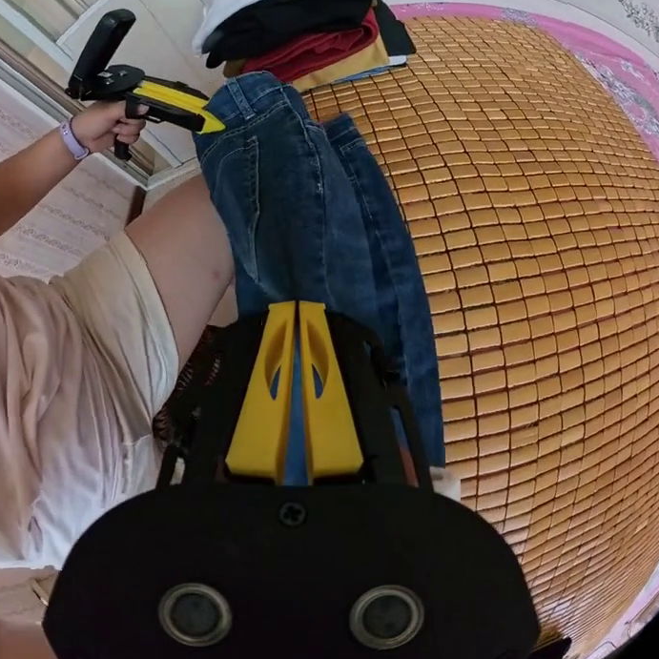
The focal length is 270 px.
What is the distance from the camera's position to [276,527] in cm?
4.4

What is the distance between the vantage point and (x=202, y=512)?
0.04 m

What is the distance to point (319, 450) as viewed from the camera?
0.07 meters

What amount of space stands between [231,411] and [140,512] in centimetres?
3.7

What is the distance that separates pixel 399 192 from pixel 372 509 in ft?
1.22

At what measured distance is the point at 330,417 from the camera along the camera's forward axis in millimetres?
74

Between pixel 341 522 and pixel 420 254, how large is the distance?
32.3cm

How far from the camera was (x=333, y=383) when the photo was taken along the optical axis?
83 mm

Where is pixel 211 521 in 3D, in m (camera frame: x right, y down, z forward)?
(-0.022, 0.040, 0.043)

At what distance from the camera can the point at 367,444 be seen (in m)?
0.07

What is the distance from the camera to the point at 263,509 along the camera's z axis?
0.154 ft

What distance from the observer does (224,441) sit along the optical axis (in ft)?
0.21

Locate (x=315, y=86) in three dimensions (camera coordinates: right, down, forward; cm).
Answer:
(-1.2, -46.3, 37.9)

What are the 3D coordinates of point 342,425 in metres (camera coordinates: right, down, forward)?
(0.004, 0.027, 0.072)

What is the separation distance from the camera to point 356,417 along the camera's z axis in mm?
75
